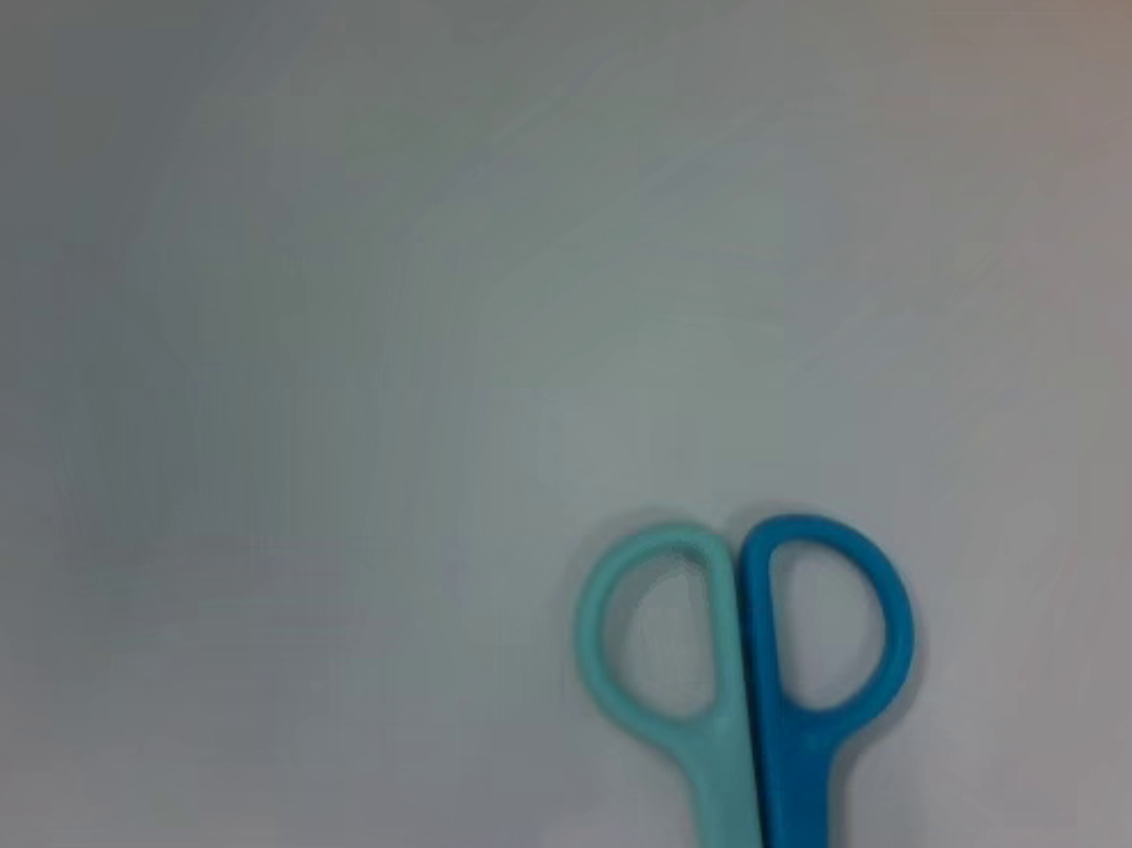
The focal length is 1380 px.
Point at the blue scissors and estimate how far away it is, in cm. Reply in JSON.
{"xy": [753, 757], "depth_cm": 21.5}
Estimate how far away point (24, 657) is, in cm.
22.1
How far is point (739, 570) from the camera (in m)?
0.221
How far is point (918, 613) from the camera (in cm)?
22.1
